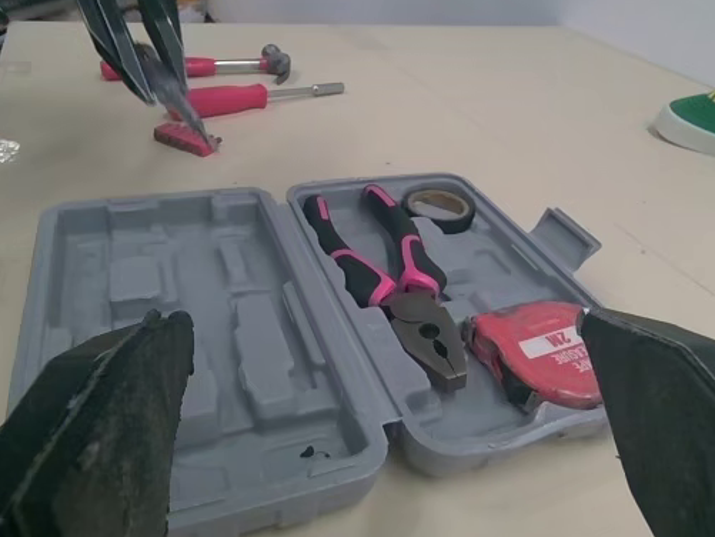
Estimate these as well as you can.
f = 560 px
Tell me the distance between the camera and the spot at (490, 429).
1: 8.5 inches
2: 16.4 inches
1
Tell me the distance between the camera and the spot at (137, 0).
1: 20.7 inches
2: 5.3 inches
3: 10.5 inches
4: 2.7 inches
3
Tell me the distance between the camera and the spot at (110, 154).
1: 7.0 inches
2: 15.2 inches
2
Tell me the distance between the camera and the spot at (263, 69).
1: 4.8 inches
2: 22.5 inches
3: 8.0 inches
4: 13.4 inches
2
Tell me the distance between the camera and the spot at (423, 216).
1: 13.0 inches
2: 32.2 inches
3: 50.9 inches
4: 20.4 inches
1
